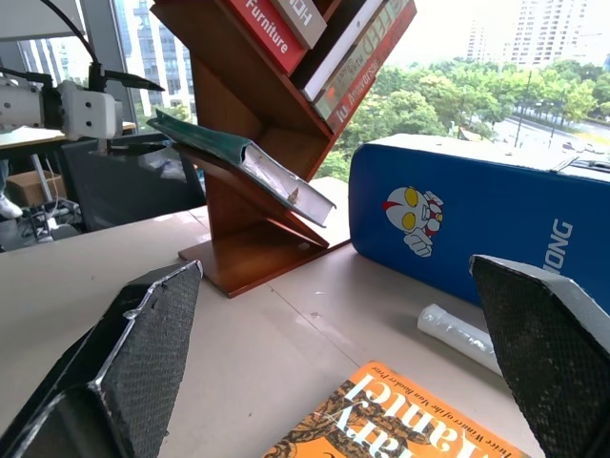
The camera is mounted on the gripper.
[request] Which of the point at [378, 266] and the book seen at [243, 157] is at the greater distance from the camera?
[reply] point at [378, 266]
[request] what is distance of the point at [476, 375] to the camera
Answer in inches. Just the number.
[reply] 12.9
